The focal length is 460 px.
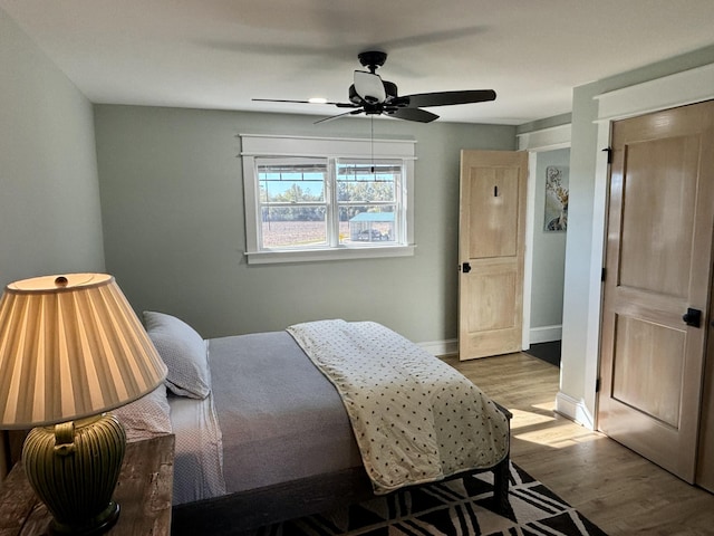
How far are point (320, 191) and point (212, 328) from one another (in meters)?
1.55

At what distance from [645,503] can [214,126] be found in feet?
12.7

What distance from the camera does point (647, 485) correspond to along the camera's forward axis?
2561mm

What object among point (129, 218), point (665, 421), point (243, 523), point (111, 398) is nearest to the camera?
point (111, 398)

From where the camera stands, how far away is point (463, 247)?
4.46 m

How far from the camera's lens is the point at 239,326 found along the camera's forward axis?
400 cm

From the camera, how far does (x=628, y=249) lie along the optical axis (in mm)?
2852

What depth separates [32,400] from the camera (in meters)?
1.04

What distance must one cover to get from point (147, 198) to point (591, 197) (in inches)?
131

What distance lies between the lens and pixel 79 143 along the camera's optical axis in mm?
2979

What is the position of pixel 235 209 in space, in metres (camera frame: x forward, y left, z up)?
(3.90, 1.04, 0.50)

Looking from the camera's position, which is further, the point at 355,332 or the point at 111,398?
the point at 355,332

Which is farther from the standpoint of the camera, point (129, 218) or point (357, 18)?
point (129, 218)

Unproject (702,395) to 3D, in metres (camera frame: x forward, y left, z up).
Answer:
(2.47, -1.87, -0.69)

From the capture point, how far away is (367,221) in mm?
4402

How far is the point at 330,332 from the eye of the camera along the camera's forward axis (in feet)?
10.2

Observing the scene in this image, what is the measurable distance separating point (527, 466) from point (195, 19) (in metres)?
2.96

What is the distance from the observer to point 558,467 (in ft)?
9.03

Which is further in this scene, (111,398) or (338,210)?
(338,210)

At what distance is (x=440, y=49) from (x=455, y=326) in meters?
3.06

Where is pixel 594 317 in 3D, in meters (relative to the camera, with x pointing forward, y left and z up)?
(3.13, -1.63, -0.34)

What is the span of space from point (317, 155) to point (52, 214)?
88.7 inches

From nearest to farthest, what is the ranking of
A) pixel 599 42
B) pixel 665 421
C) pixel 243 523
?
pixel 243 523 → pixel 599 42 → pixel 665 421
